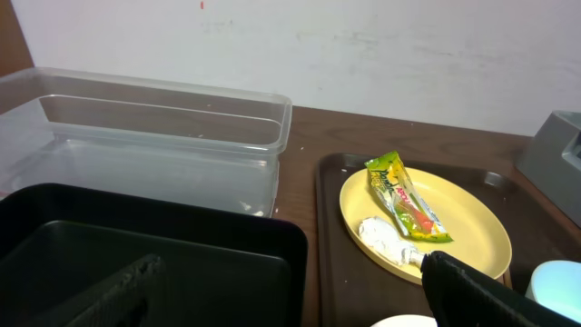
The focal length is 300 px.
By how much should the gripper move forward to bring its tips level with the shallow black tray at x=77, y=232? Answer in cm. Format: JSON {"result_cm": 15}
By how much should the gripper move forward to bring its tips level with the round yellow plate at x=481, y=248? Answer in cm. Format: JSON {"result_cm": 18}
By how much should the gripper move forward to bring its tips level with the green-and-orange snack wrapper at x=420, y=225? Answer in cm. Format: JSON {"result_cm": 19}
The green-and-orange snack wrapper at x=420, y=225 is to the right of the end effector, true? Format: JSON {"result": true}
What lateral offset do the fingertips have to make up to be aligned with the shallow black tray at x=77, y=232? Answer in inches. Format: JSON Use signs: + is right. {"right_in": -8}
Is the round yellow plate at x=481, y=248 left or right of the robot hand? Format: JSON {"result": "right"}
